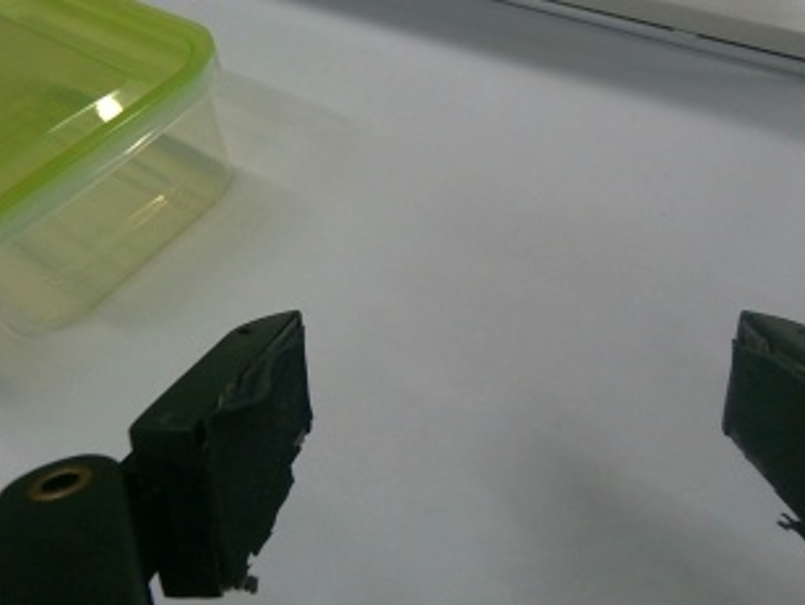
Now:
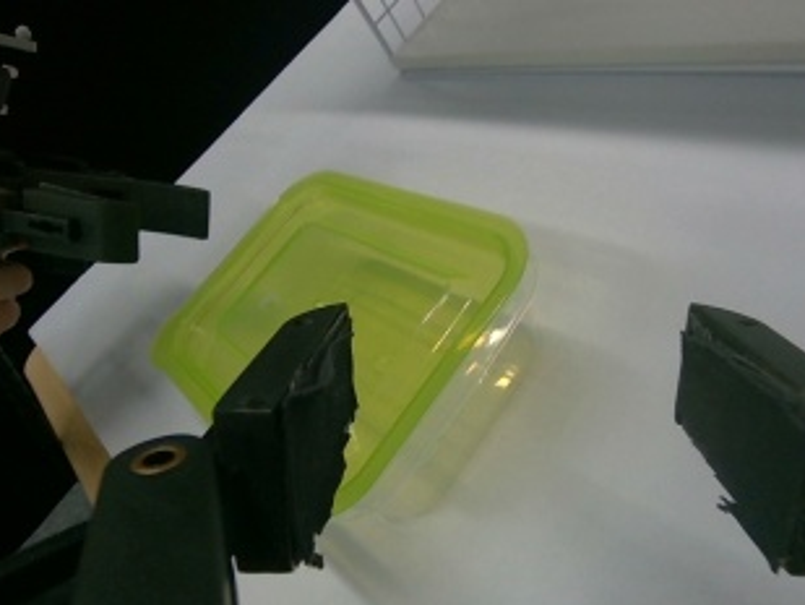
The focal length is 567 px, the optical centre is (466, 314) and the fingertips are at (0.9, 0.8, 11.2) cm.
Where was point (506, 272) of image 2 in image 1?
[182, 69]
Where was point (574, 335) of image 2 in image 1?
[268, 177]
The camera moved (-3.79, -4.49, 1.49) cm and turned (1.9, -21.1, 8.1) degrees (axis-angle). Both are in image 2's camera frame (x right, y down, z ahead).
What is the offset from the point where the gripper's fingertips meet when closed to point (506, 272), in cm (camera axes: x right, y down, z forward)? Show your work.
Match in image 1: (182, 69)
Lens distortion: small
With the camera's turn undone = (182, 69) rotated by (-1.9, 21.1, -8.1) degrees = (387, 140)
Shift in y = 140 - 272 = -132 px
Pixels from centre = 140 - 314 = -174 px
Depth = (focal length × move down - pixels from centre × move ahead) / shift = (567 × (-4.49) - (-174) × 1.49) / (-132) = (-2545.83 - (-259.26)) / (-132) = -2286.57 / (-132) = 17.3 cm
Right of the camera = (x - centre x) × depth / focal length = (506 - 466) × 17.3 / 567 = 1.2 cm
Down from the camera = (y - centre y) × depth / focal length = (272 - 314) × 17.3 / 567 = -1.3 cm
From the fingertips = (right, down, depth) - fingertips = (1.2, -1.3, 17.3) - (0.9, 0.8, 11.2) = (0.3, -2.1, 6.1) cm
Between the fingers? no
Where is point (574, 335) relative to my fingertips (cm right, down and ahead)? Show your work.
Match in image 1: (268, 177)
Lens distortion: small
With the camera's turn undone = (268, 177) rotated by (-1.9, 21.1, -8.1) degrees = (470, 217)
Shift in y = 217 - 335 = -118 px
Pixels from centre = 217 - 314 = -97 px
Depth = (focal length × move down - pixels from centre × move ahead) / shift = (567 × (-4.49) - (-97) × 1.49) / (-118) = (-2545.83 - (-144.53)) / (-118) = -2401.3 / (-118) = 20.4 cm
Right of the camera = (x - centre x) × depth / focal length = (574 - 466) × 20.4 / 567 = 3.9 cm
Down from the camera = (y - centre y) × depth / focal length = (335 - 314) × 20.4 / 567 = 0.8 cm
From the fingertips = (right, down, depth) - fingertips = (3.9, 0.8, 20.4) - (0.9, 0.8, 11.2) = (3.0, 0.0, 9.2) cm
Between the fingers? no
